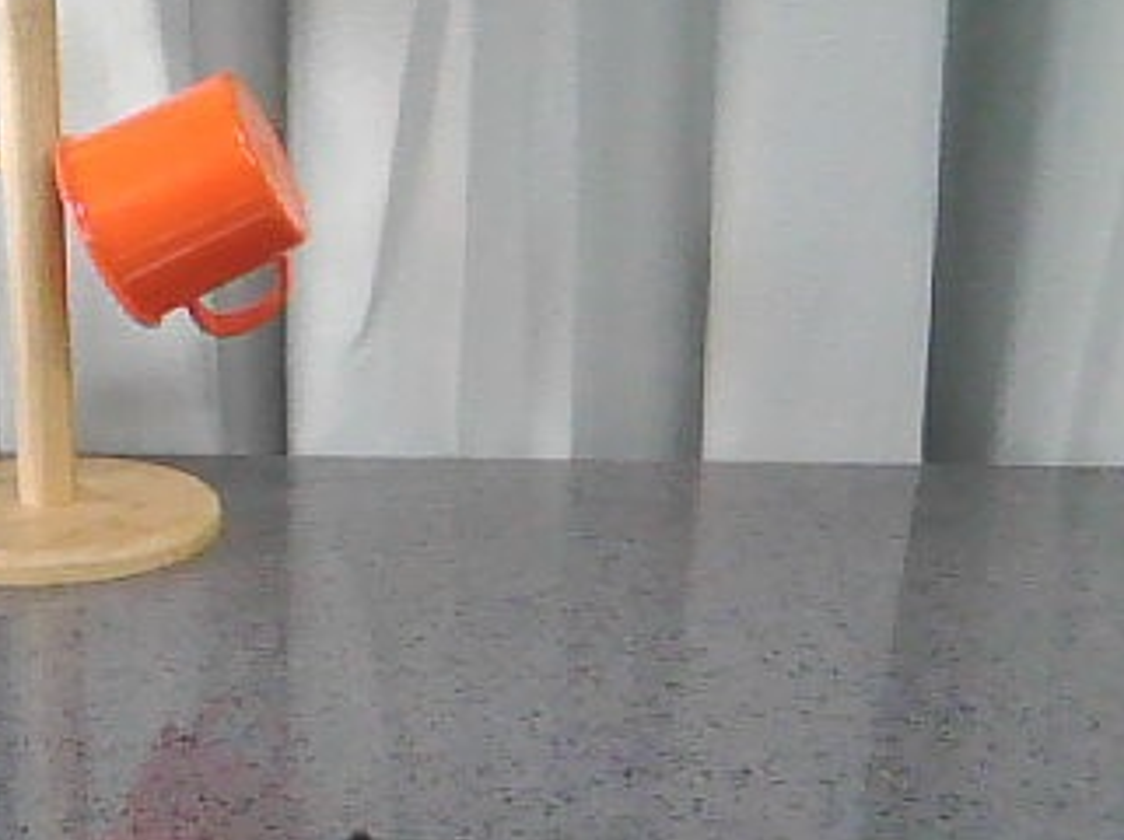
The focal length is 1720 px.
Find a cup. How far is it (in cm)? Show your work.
Location: (183, 194)
Opposite edges: (96, 262), (292, 176)
Span in pixels = sqrt((292 - 96)^2 + (262 - 176)^2) = 214 px
Actual span ≈ 7.9 cm
Distance from the camera = focal length * actual span / span in pixels = 1720 * 7.9 / 214 = 63.5 cm
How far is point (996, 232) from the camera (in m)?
0.739
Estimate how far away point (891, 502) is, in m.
0.703
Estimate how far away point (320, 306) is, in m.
0.753
